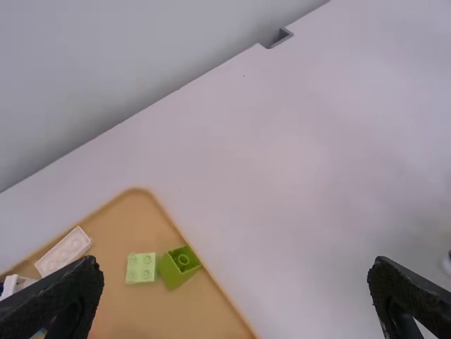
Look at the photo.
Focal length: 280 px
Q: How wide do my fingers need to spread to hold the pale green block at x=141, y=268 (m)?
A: approximately 0.034 meters
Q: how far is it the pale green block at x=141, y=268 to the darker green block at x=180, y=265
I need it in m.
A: approximately 0.046 meters
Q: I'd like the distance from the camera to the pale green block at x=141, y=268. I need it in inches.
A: approximately 12.3 inches
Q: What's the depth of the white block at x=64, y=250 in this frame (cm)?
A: approximately 33.7 centimeters
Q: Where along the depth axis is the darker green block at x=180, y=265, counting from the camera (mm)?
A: approximately 306 millimeters
